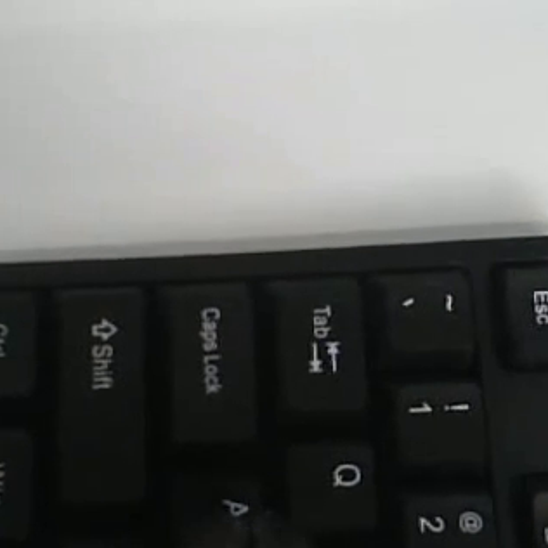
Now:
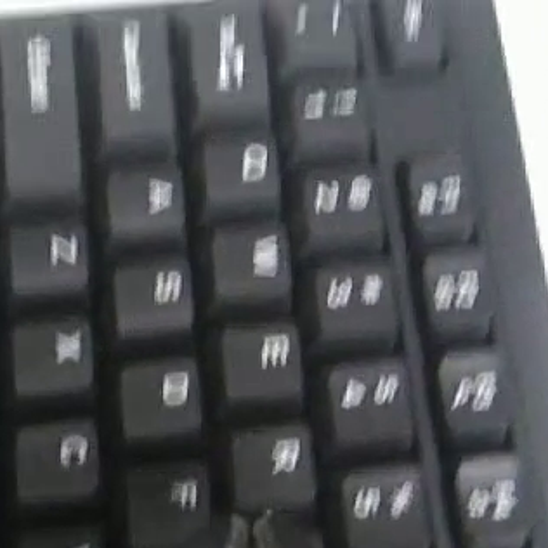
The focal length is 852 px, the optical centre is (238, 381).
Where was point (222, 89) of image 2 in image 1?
[312, 377]
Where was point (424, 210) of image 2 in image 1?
out of view
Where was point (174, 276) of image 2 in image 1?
out of view
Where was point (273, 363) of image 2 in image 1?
out of view
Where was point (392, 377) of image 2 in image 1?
out of view
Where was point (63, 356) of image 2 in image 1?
out of view
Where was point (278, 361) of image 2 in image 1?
out of view
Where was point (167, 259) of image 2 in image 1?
out of view
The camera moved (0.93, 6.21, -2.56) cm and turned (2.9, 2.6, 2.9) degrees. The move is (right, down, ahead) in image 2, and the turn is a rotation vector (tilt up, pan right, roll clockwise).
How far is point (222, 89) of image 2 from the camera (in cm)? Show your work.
Match in image 1: (312, 377)
Lens distortion: small
Corrected for the turn = (312, 377) rotated by (-2.9, -2.6, -2.9) degrees = (274, 417)
Shift in y = 417 - 89 = 328 px
Pixels from centre = 417 - 381 = 36 px
Depth = (focal length * move down - pixels from centre * move ahead) / shift = (852 * 6.21 - 36 * (-2.56)) / 328 = (5290.92 - (-92.16)) / 328 = 5383.08 / 328 = 16.4 cm
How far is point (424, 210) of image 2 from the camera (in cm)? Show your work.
Match in image 1: out of view, so can't triangulate
Depth: about 16.1 cm
